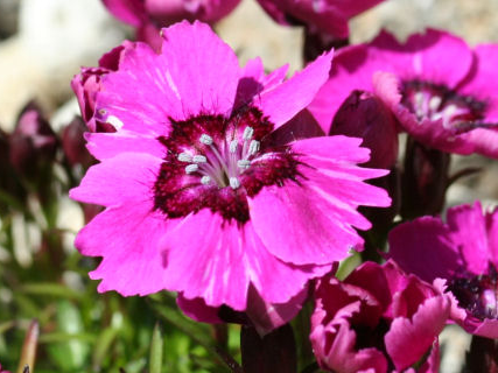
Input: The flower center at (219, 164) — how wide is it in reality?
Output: The flower center at (219, 164): about 1.3 cm.
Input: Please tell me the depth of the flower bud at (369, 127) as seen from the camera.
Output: Looks like 12.1 cm.
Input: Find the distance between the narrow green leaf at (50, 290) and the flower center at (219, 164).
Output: Estimated: 4.7 cm.
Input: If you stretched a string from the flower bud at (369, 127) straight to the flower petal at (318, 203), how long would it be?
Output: Roughly 1.3 cm.
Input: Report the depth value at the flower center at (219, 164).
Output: I'd say 12.2 cm.
